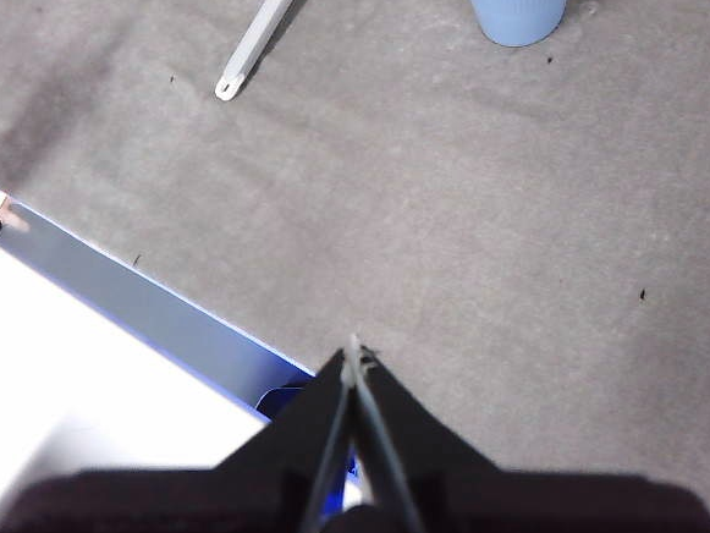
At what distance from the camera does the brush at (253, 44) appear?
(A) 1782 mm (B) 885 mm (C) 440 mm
C
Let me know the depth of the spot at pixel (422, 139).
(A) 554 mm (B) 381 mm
B
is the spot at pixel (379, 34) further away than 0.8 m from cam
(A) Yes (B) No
B
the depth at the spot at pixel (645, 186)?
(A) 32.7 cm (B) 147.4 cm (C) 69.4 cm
A
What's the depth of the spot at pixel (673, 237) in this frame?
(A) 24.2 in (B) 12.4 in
B
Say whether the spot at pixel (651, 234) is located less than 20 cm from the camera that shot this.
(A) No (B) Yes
A
